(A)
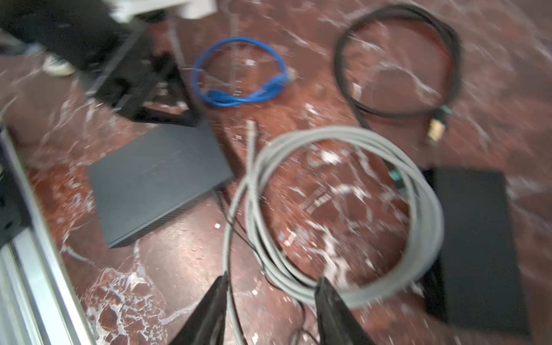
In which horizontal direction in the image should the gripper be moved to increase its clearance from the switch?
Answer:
Left
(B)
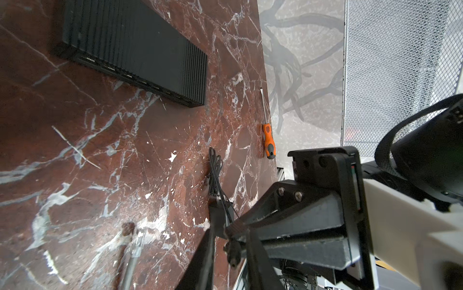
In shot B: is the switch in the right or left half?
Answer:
Left
